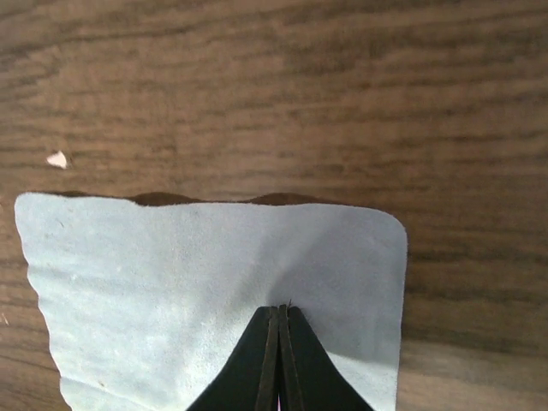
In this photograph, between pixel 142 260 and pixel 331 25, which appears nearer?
pixel 331 25

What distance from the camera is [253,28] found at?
0.075 m

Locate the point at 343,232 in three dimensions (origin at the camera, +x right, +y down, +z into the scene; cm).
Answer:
(1.8, 0.7, 8.3)

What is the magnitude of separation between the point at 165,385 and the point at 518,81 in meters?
0.137

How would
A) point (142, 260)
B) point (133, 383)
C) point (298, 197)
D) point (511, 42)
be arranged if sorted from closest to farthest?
point (511, 42) < point (298, 197) < point (142, 260) < point (133, 383)

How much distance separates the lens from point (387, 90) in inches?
2.78

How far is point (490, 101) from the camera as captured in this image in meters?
0.066

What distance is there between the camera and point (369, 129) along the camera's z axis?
74 millimetres

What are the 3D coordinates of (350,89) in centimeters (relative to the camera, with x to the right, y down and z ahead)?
(1.7, -2.5, 7.3)

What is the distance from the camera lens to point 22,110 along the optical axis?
10.4cm

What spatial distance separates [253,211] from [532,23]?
6.9 cm

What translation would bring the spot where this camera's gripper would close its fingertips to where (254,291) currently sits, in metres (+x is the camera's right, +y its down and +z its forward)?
(-0.007, -0.010, 0.001)

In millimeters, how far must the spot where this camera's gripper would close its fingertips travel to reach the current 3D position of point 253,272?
17

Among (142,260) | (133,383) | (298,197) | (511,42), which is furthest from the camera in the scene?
(133,383)

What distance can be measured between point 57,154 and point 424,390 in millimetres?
129

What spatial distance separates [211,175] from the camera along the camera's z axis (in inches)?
3.56

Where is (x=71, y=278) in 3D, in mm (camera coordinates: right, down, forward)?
(-72, 26, 119)

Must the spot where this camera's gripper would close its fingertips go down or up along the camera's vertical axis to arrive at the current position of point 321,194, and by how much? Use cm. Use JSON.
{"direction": "up", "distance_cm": 3.7}

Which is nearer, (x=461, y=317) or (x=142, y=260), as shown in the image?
(x=461, y=317)

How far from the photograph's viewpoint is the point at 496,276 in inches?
2.95

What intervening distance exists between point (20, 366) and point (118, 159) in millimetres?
123

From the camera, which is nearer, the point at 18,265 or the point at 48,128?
the point at 48,128

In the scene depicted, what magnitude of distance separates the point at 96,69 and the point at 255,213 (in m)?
0.060

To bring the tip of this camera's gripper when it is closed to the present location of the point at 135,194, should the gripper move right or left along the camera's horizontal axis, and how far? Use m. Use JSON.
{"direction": "left", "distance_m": 0.043}

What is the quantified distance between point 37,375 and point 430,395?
0.162m

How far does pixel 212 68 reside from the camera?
0.267ft

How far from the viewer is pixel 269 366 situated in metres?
0.065
